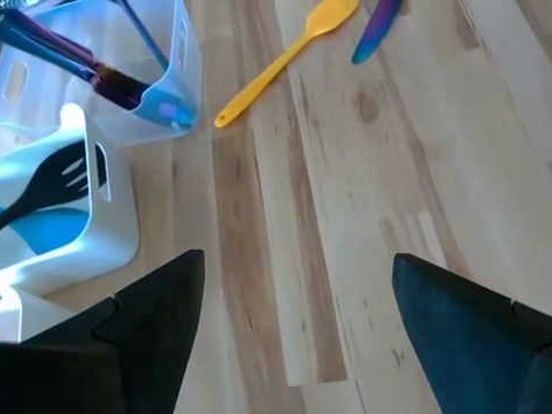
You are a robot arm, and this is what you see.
Find out if point (236, 77) is farther than 30 inches from the camera
Answer:
no
I need to know which is nearer the camera, point (458, 381) or point (473, 46). Answer in a sentence.
Answer:
Pretty sure it's point (458, 381).
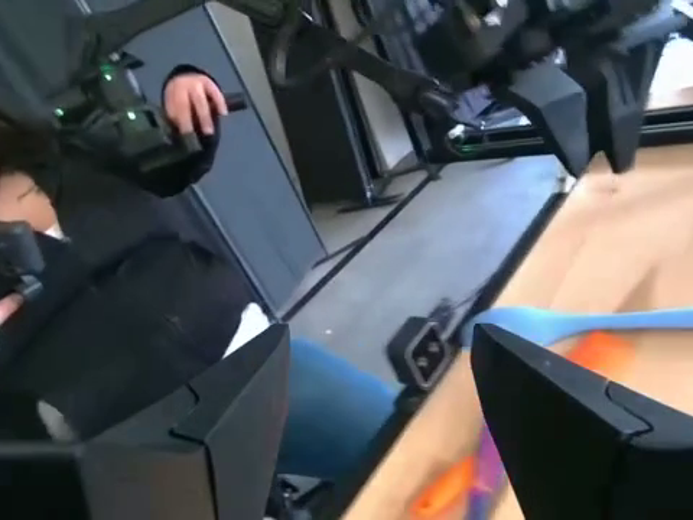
Find out if point (303, 279) is farther than 230 inches from the camera
Answer:
no
I need to know which is nearer the camera, point (537, 77) or point (383, 279). Answer in a sentence.
Answer:
Pretty sure it's point (537, 77).
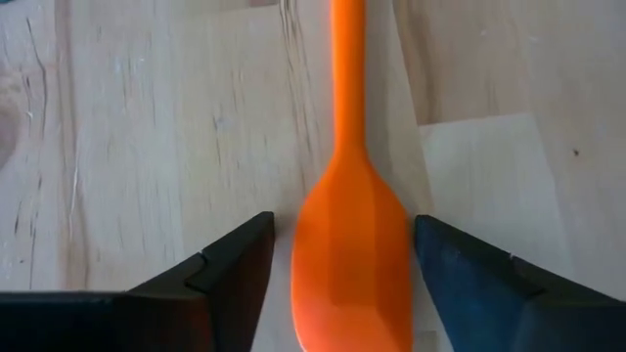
Find out if point (278, 229) is farther than 7 inches from the camera
Answer:
no
I need to know which is nearer the camera, point (264, 289) or point (536, 330). Answer in a sentence.
Answer:
Pretty sure it's point (536, 330).
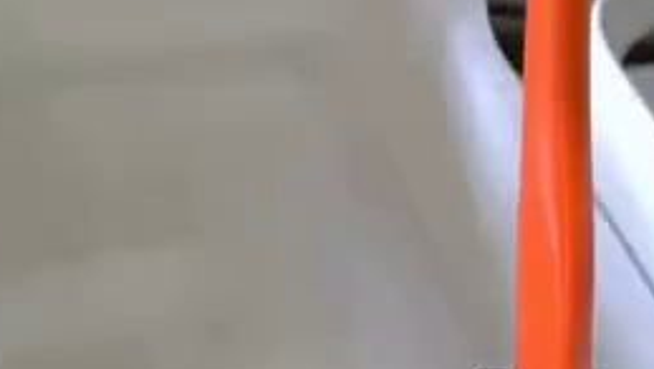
Find out if point (450, 130) is farther than 23 inches from the camera
Answer:
no
I need to know which is nearer the camera, point (253, 46) or point (645, 150). Answer in a sentence.
Answer:
Pretty sure it's point (645, 150).
